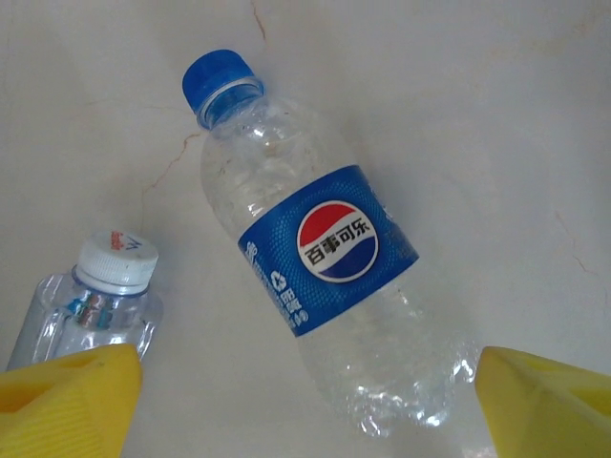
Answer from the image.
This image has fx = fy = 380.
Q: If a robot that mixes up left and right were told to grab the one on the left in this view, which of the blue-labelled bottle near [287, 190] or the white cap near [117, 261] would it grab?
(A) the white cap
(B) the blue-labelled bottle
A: B
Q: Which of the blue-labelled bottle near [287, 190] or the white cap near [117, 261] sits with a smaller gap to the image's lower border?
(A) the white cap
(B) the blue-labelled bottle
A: A
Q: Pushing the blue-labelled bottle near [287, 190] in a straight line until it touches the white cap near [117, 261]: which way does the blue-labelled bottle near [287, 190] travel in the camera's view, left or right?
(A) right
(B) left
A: B
